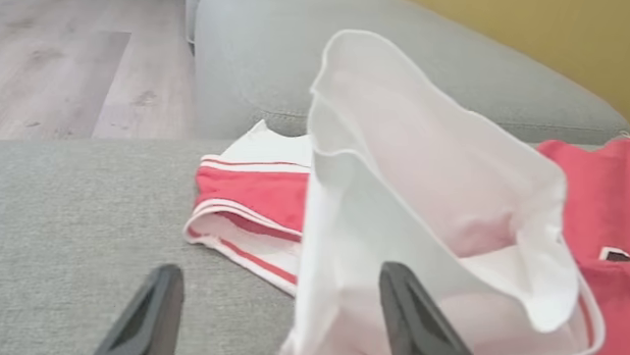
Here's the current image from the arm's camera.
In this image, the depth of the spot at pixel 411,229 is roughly 0.129 metres.
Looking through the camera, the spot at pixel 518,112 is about 0.629 metres away.
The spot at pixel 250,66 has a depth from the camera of 0.659 metres.
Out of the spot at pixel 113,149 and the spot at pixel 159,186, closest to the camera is the spot at pixel 159,186.
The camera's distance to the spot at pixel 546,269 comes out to 0.150 metres.
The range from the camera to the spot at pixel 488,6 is 1.125 metres.
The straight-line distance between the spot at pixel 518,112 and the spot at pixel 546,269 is 0.521 metres.
